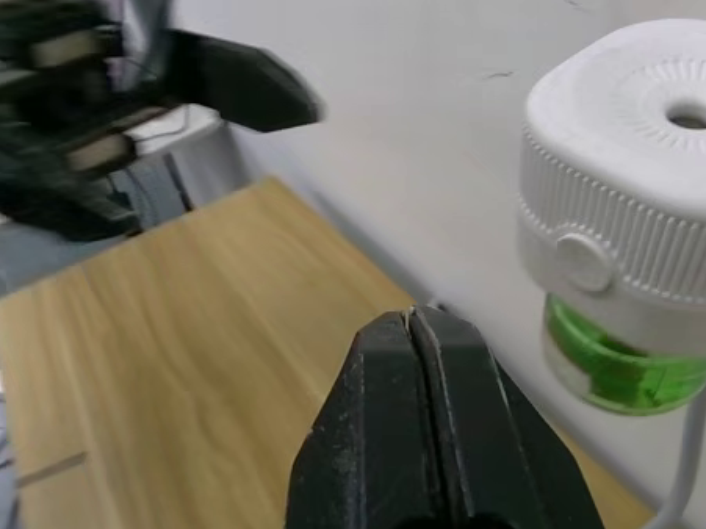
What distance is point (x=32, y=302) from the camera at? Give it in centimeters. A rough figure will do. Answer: Approx. 57 cm.
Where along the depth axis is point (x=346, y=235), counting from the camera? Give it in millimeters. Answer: Approx. 615 mm.
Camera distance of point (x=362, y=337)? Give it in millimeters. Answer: Approx. 85 mm.
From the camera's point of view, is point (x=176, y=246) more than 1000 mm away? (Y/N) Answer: N.
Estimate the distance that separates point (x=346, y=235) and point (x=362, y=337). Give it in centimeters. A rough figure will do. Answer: Approx. 53 cm.
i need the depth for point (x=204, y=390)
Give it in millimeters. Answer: Approx. 440 mm.
